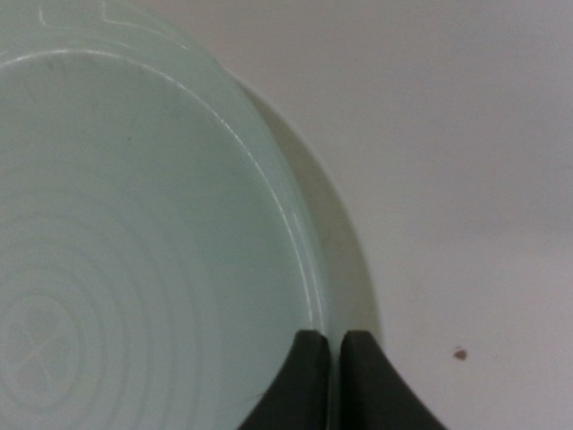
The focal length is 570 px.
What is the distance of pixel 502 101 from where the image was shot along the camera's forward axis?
0.168 m

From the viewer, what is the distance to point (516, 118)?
0.167 meters

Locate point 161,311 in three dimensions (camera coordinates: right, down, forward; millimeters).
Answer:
(-36, 28, 167)

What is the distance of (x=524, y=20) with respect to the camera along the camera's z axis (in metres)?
0.168

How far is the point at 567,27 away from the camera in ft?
0.538

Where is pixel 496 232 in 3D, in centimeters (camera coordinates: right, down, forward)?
(6.2, 0.5, 16.8)

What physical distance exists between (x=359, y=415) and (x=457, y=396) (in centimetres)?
9.5

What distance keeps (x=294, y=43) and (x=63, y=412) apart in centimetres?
13.7

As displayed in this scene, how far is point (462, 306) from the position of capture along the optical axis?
0.559ft

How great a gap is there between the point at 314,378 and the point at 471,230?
0.094m

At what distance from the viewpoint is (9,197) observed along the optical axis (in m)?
0.180

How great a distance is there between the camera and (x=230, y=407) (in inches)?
6.36

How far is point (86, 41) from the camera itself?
0.606ft

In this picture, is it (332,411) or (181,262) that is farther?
(181,262)

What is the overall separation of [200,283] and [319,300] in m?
0.038

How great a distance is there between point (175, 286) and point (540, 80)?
0.122 meters

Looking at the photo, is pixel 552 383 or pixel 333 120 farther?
pixel 333 120

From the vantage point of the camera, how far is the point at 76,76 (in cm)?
17.9

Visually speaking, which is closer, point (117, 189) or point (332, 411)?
point (332, 411)

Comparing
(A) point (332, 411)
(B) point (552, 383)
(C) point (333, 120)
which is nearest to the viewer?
(A) point (332, 411)

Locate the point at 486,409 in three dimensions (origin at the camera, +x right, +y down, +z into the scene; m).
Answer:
(0.059, 0.057, 0.167)

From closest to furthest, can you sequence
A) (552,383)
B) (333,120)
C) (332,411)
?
(332,411), (552,383), (333,120)

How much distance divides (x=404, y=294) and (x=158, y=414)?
8.1 centimetres
